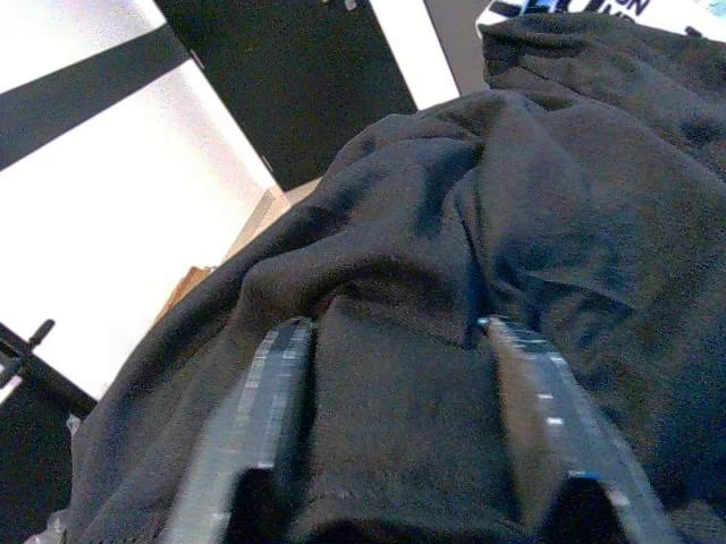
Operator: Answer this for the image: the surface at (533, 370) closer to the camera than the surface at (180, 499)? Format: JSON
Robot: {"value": false}
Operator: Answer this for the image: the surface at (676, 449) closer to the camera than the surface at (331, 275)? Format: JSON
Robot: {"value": true}
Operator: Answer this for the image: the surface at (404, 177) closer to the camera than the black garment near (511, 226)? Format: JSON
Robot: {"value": false}
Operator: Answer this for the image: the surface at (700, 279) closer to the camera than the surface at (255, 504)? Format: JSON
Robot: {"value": false}
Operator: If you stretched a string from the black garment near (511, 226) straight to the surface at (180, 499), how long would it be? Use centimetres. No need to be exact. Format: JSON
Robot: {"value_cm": 8}
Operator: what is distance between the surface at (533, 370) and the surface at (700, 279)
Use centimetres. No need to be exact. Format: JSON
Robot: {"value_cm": 4}
